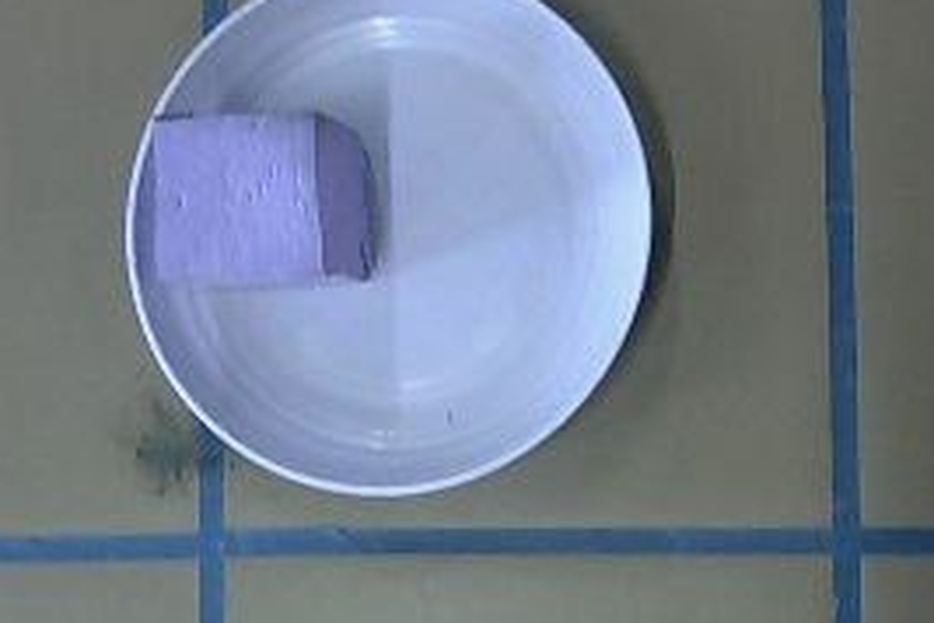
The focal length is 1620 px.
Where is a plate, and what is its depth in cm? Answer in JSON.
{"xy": [491, 320], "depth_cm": 61.0}
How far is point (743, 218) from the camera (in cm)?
60.4
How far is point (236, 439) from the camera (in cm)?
59.7
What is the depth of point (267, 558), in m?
0.62
